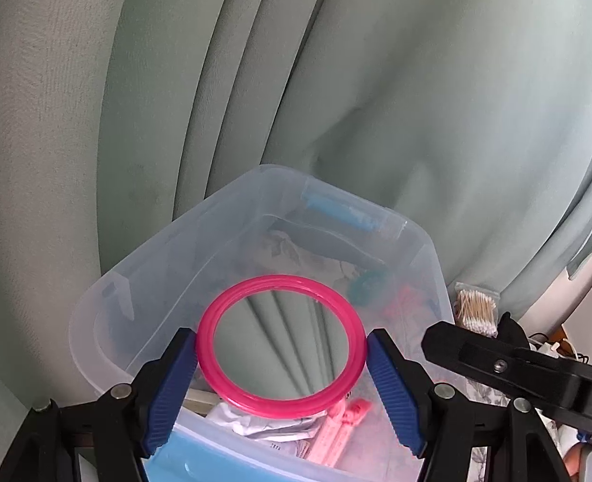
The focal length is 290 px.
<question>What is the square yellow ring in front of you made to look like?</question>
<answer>The ring in front of me is actually round and pink, not square and yellow.</answer>
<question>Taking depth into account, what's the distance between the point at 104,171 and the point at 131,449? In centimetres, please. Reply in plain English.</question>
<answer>The distance is about 19.9 centimetres.</answer>
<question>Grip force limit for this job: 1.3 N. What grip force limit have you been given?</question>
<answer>My grip force limit is 1.3 N.</answer>
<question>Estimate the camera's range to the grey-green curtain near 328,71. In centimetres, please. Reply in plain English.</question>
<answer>About 32.9 centimetres.</answer>
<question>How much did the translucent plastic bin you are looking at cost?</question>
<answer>I can't tell its price.</answer>
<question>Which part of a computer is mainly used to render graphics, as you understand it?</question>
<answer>The graphics card, or GPU.</answer>
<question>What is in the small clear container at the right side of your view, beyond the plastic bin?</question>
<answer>It looks like a bunch of cotton swabs.</answer>
